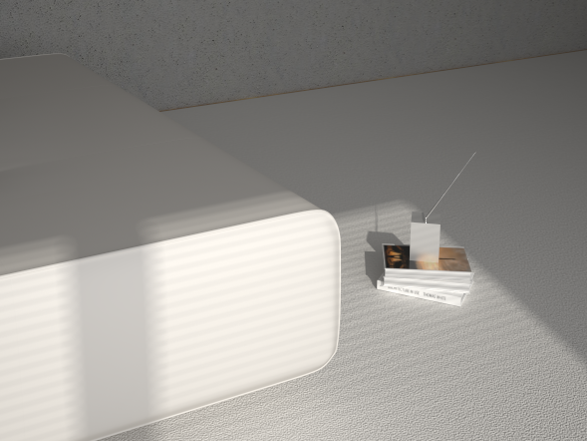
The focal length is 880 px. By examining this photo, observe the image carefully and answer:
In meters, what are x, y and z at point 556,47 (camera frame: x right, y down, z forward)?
(1.86, -1.22, 6.28)

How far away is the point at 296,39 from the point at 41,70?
6.63 feet

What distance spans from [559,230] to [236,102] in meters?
2.21

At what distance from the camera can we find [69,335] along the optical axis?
1.87m

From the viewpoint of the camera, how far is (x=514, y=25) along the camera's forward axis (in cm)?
601

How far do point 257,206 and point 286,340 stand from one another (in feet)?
1.07

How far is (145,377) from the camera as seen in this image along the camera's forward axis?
2.00m

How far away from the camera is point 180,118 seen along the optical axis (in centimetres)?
470

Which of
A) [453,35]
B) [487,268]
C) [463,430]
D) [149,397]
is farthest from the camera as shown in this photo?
[453,35]

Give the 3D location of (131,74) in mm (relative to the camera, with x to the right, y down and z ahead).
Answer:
(-879, -784, 4674)

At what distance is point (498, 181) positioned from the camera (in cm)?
385

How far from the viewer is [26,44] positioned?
432cm

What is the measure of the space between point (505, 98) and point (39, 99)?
2.98 meters

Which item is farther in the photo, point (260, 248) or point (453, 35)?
point (453, 35)

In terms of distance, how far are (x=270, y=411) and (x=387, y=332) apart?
0.52 metres

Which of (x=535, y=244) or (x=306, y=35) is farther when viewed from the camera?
(x=306, y=35)

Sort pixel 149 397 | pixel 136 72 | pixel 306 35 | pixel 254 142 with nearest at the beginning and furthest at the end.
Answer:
1. pixel 149 397
2. pixel 254 142
3. pixel 136 72
4. pixel 306 35

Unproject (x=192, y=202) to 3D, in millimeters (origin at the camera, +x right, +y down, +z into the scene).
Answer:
(-247, -45, 2166)

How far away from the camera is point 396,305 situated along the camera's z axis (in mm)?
2809

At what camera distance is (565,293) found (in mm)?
2908

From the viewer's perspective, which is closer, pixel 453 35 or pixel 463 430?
pixel 463 430

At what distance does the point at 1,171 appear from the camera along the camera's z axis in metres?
2.38

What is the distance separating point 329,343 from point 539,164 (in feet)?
7.04
